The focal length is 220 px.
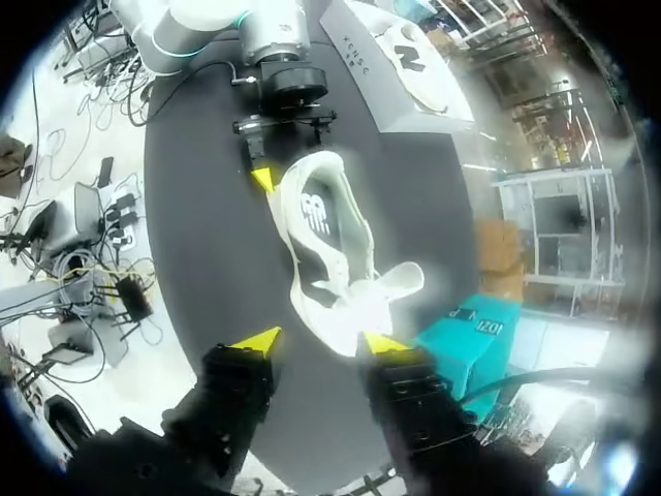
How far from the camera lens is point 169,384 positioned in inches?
30.78

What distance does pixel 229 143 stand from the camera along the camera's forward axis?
10.55 inches

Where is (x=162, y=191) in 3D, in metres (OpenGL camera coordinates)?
(-0.222, 0.081, -0.233)

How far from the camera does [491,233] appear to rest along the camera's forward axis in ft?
4.499

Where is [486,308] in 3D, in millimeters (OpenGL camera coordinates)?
(401, -142, -411)

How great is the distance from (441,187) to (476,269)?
0.274m

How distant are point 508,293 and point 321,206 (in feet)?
6.844

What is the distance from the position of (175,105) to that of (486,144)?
3.307 meters

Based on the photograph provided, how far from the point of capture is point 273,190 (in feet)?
0.902

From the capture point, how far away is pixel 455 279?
0.472 m

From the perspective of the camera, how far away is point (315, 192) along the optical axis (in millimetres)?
277

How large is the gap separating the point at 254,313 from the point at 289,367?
4.25 inches

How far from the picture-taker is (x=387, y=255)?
0.378m

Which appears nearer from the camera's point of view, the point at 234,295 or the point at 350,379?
the point at 234,295

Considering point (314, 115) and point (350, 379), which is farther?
point (350, 379)

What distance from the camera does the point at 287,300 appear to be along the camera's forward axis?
30.8 centimetres

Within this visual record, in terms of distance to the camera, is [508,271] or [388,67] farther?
[508,271]

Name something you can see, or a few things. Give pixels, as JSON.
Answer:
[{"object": "sneaker", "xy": [331, 238]}]
